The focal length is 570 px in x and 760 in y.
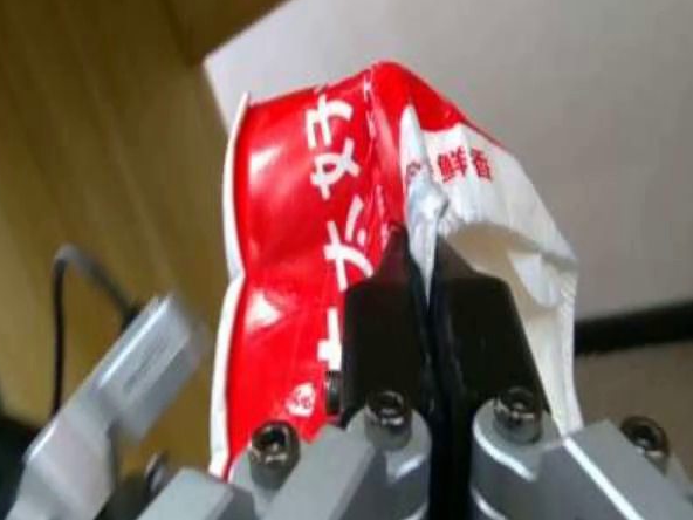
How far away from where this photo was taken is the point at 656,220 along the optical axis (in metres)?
0.81

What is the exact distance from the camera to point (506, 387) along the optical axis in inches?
4.05

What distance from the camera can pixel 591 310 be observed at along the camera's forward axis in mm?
898

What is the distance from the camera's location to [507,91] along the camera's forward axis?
855mm

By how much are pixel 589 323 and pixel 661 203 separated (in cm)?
17.8

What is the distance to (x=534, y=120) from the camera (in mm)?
850

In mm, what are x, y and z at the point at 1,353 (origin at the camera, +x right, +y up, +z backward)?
(-310, -63, -523)

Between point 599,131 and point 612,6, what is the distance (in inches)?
5.09

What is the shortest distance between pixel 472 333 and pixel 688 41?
0.78 m

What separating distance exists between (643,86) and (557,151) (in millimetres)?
132

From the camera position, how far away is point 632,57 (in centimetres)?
76.5

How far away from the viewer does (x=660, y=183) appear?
795 millimetres

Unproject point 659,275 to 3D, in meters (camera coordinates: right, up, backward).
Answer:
(0.465, -0.017, -0.834)

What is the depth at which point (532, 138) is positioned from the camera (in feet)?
2.82

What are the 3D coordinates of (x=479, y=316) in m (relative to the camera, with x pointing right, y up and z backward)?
(0.027, -0.009, -0.116)

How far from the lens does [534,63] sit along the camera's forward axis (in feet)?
2.71
